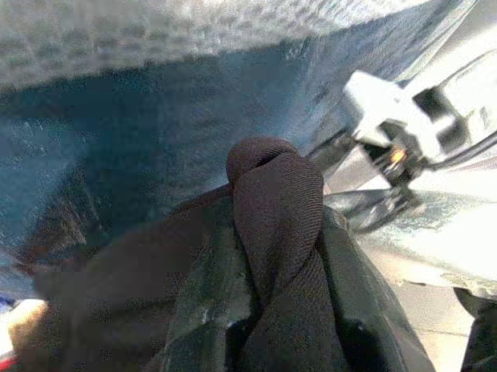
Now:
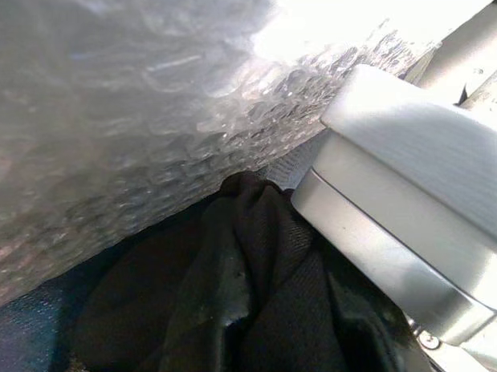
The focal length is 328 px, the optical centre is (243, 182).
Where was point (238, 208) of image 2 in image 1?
on the gripper
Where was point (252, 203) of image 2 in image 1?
on the gripper
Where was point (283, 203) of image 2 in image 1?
on the gripper
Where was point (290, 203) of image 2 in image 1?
on the gripper
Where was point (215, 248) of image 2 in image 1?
on the gripper
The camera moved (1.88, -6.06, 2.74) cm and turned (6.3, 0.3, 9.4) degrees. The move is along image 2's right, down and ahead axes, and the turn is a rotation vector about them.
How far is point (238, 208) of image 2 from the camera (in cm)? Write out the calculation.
Match in image 1: it moves with the camera, so can't triangulate
Depth: about 7.5 cm
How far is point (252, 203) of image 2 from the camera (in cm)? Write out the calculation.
Match in image 1: it moves with the camera, so can't triangulate
Depth: about 7.6 cm
